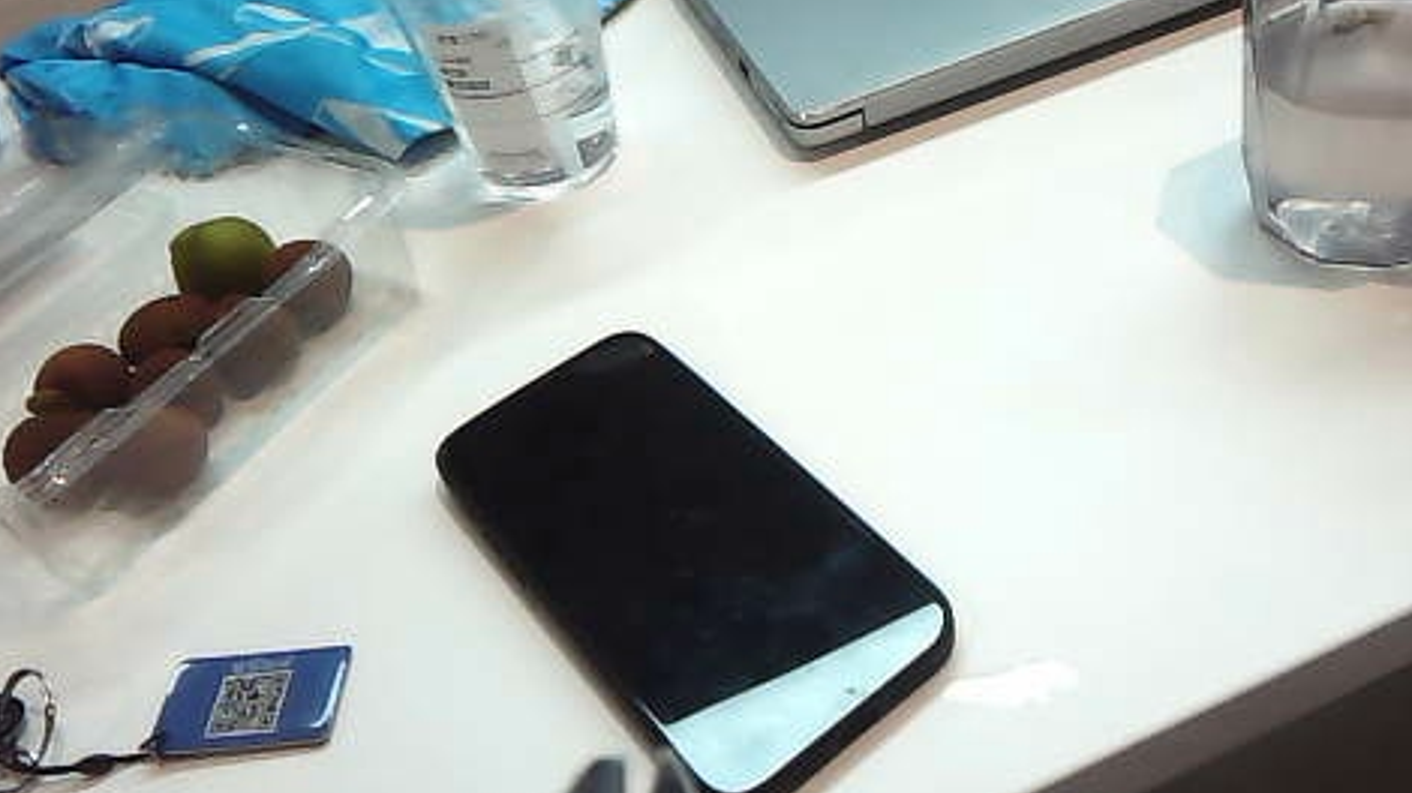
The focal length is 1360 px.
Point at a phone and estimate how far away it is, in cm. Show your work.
Pixel: (752, 623)
Edge pixels: (576, 654), (795, 462)
Size in pixels = sqrt((795 - 576)^2 + (654 - 462)^2) = 291 px
Real size: about 8.2 cm
Depth = focal length * real size / size in pixels = 1360 * 8.2 / 291 = 38.3 cm
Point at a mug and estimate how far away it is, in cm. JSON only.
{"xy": [1338, 127], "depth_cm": 40.0}
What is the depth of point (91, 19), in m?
0.643
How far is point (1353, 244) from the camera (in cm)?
42.9
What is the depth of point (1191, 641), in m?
0.345
